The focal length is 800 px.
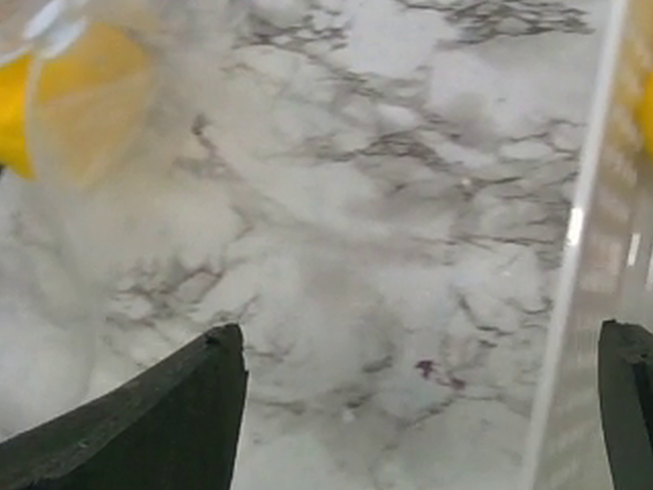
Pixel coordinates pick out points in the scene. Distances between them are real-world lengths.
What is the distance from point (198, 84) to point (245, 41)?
0.115ft

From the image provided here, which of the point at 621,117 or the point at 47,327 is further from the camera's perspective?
the point at 47,327

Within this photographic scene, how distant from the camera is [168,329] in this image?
0.437m

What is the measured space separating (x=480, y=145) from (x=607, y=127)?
0.350 ft

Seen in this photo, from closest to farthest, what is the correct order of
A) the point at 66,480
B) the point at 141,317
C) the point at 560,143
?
the point at 66,480, the point at 560,143, the point at 141,317

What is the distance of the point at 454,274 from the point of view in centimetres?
36.5

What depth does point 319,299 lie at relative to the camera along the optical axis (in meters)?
0.397

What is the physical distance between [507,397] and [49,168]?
0.251 meters

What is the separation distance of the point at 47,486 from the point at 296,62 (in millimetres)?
352

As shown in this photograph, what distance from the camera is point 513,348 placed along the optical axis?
349mm

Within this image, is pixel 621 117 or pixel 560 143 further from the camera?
pixel 560 143

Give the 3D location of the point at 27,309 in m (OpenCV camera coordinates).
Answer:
(-0.167, 0.036, 0.485)

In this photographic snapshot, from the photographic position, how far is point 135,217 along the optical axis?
1.491ft

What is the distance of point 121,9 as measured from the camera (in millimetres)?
473

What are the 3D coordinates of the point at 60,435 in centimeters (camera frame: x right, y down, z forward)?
(-3.1, 2.3, 10.0)

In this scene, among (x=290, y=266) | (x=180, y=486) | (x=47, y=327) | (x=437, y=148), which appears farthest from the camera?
(x=47, y=327)

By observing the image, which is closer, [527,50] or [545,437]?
[545,437]

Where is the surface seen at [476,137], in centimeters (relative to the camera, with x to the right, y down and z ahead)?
(7.0, -5.0, 36.6)

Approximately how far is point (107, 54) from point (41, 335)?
16.3cm

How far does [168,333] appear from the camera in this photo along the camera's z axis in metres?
0.437

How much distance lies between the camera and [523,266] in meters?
0.350

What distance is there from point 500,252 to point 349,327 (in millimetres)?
83

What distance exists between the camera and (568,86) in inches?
13.67
